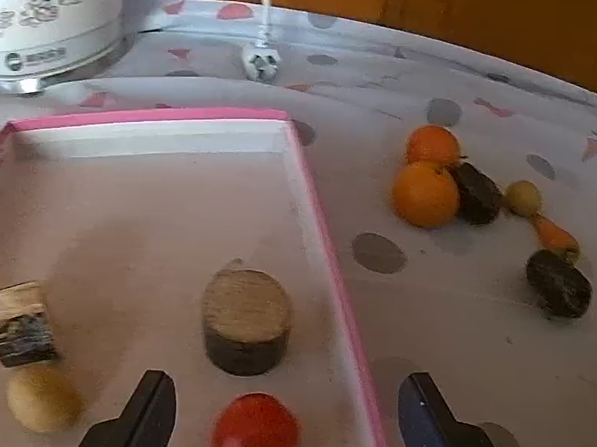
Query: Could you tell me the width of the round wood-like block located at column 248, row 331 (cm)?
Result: 3.4 centimetres
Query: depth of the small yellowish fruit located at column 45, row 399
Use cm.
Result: 14.4 centimetres
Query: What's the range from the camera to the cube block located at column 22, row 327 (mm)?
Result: 154 millimetres
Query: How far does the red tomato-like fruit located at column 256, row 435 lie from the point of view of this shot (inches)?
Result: 5.6 inches
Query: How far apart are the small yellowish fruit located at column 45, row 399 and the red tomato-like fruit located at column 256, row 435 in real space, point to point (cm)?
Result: 7.6 centimetres
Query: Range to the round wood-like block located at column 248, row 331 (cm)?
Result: 17.0 centimetres
